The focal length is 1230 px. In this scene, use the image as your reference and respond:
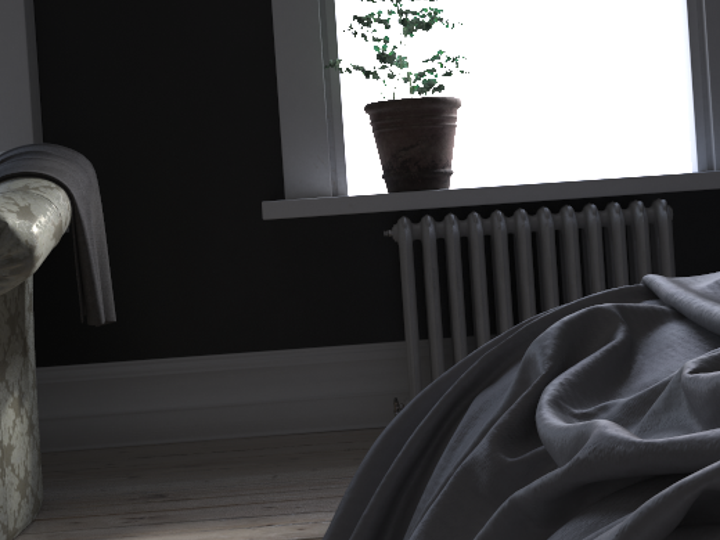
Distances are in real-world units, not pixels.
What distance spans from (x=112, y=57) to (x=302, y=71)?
76 cm

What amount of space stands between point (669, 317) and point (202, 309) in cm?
319

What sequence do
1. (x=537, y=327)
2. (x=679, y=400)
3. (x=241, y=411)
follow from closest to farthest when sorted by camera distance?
(x=679, y=400)
(x=537, y=327)
(x=241, y=411)

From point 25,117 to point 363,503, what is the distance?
2.96 meters

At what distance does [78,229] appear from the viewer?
3.53 meters

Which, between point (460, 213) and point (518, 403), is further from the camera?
point (460, 213)

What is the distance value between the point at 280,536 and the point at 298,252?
5.49ft

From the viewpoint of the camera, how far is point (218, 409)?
15.9 feet

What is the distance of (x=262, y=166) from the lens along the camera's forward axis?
15.9 feet

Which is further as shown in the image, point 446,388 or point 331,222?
point 331,222

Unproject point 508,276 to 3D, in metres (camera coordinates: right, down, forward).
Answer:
(0.54, 0.02, 4.46)

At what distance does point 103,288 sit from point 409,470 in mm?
1978

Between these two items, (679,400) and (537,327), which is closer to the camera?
(679,400)

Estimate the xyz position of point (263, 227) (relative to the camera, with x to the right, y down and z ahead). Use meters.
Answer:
(-0.38, -0.17, 4.85)

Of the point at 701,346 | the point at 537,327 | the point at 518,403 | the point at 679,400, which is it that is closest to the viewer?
the point at 679,400

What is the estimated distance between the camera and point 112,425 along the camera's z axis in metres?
4.86

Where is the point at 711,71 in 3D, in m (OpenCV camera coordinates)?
(1.36, -0.77, 4.64)

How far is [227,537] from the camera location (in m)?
3.41

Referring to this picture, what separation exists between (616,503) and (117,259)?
156 inches

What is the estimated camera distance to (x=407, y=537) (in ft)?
6.36

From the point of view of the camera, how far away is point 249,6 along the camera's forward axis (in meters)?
4.80

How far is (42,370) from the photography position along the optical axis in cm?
489

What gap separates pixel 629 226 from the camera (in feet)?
15.0
